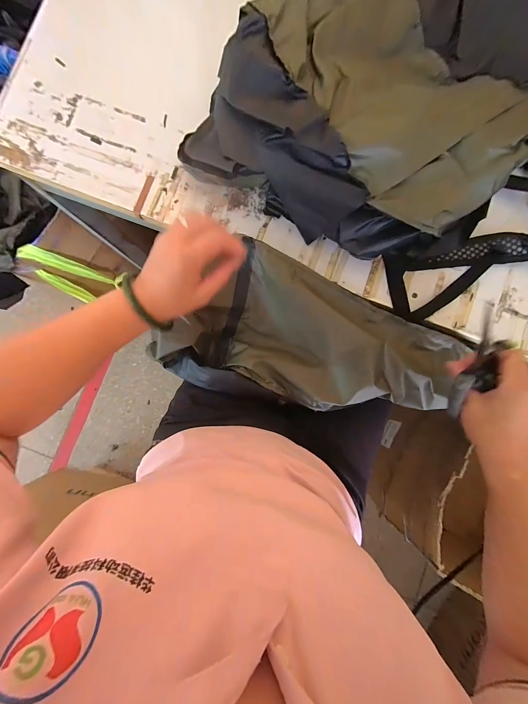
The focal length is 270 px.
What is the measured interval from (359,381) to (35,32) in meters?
0.73

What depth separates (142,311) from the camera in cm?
27.5

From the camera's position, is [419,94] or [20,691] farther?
[419,94]

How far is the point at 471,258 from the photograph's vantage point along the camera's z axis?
1.278 feet

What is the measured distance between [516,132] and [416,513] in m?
0.75

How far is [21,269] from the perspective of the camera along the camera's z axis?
66.5 centimetres

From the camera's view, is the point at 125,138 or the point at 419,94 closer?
the point at 419,94

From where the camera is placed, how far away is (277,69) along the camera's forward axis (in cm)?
31.9

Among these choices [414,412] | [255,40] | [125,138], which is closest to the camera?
[255,40]

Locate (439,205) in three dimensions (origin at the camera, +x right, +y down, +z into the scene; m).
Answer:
(0.200, -0.167, 0.302)

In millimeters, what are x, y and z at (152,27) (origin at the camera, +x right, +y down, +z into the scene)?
(-178, -518, 425)

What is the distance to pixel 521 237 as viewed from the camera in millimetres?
384

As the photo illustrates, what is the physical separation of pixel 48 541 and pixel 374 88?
53.1 cm

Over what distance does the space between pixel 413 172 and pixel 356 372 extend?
0.809 ft

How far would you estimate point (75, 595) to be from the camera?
0.15 metres

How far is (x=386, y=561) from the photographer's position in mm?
1190

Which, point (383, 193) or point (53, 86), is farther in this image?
point (53, 86)

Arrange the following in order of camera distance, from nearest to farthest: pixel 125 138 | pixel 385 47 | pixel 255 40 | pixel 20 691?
1. pixel 20 691
2. pixel 255 40
3. pixel 385 47
4. pixel 125 138

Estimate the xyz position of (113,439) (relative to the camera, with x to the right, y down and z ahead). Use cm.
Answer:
(-61.8, 35.9, 109.1)

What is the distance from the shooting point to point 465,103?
28.9 cm

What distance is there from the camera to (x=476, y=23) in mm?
341

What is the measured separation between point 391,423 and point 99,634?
0.97m

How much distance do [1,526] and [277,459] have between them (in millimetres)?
258
